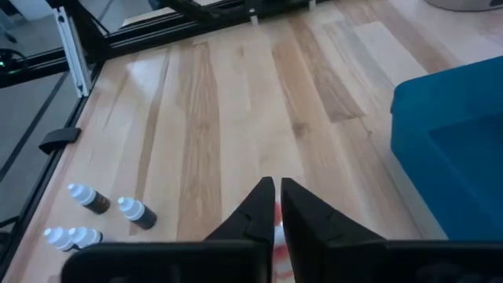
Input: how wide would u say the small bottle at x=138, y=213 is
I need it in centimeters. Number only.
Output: 1.8
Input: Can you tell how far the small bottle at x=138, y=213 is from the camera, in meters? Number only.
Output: 0.236
